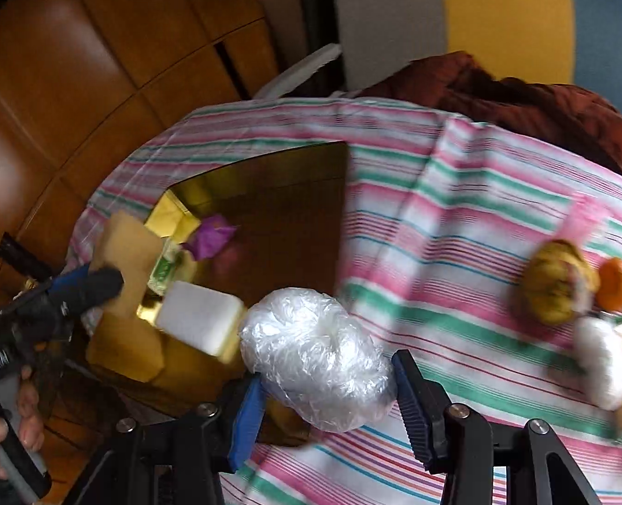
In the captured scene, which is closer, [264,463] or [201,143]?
[264,463]

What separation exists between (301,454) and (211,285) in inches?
7.87

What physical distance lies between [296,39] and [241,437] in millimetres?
1542

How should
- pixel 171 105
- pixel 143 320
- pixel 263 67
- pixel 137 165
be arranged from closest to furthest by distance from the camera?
pixel 143 320 < pixel 137 165 < pixel 171 105 < pixel 263 67

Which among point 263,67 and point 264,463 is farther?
point 263,67

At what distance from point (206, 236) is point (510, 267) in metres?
0.314

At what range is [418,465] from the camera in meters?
0.143

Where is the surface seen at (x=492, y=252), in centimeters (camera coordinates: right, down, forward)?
(16.2, -0.4, 21.8)

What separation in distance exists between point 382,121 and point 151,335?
40.8cm

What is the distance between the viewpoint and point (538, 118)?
32.3 cm

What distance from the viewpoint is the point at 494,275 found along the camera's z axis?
0.206m

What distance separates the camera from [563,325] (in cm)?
16.0

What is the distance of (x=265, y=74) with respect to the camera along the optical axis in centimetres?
118.5

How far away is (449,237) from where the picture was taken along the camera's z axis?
9.55 inches

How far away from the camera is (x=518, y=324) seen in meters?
0.176

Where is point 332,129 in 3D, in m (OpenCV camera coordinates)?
(0.031, -0.187, 0.405)

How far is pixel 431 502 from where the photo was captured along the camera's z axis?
0.122m

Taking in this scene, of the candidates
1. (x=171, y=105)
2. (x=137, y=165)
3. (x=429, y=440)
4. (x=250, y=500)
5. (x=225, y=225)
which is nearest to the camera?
(x=429, y=440)

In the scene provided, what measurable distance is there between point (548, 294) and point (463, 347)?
7.7 centimetres

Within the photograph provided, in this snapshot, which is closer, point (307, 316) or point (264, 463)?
point (307, 316)

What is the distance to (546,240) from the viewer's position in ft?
0.673

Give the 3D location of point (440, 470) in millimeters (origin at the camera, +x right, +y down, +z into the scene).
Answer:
(33, 57, 53)

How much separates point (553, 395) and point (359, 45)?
1056 millimetres
